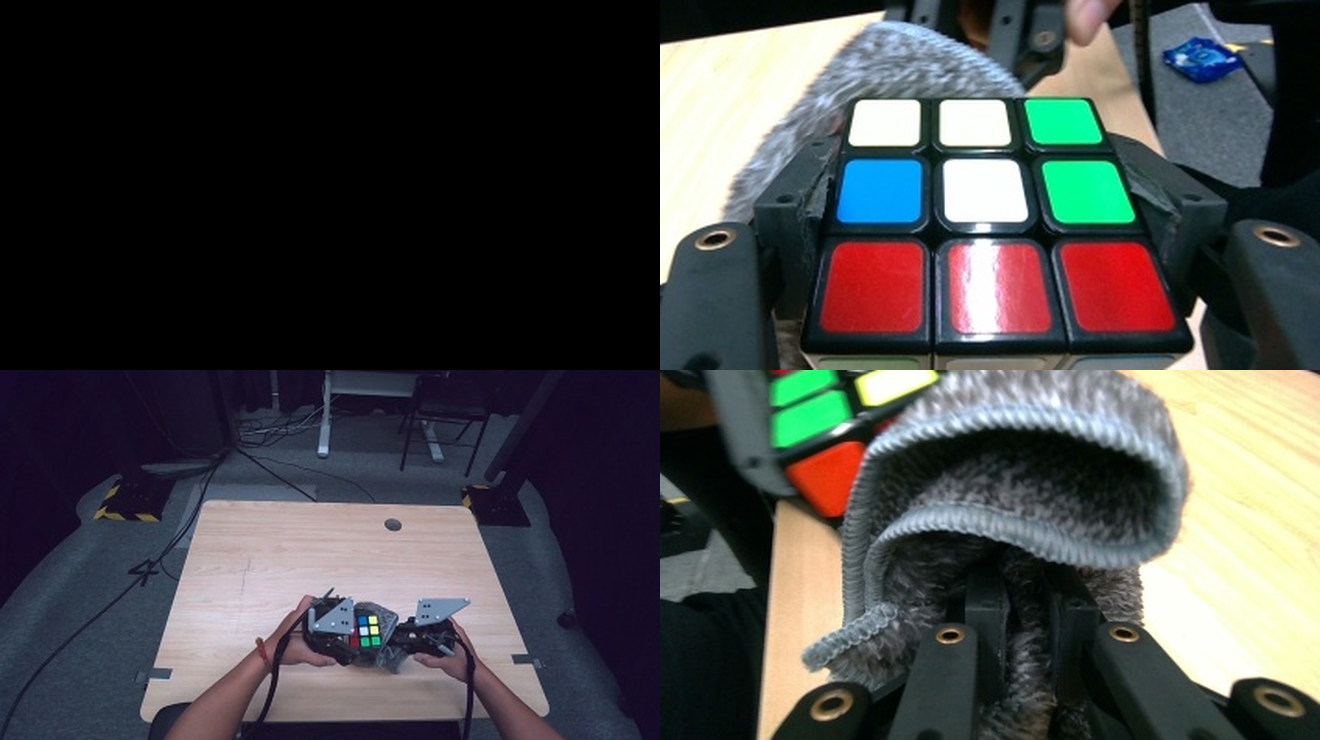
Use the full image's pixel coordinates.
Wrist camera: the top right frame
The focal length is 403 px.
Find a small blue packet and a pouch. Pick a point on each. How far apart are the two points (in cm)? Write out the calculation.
Small blue packet: pixel (1204, 58), depth ≈ 127.6 cm
Pouch: pixel (856, 69), depth ≈ 12.0 cm
Difference in the image plane ≈ 92.4 cm
Depth difference = 127.6 − 12.0 = 115.6 cm
Total distance = √(difference in the image plane² + depth difference²) = √(92.4² + 115.6²) = 148.0 cm
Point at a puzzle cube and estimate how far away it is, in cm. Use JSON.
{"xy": [995, 217], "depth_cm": 7.9}
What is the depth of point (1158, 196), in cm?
7.9
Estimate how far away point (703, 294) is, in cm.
5.7
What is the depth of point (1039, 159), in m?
0.088
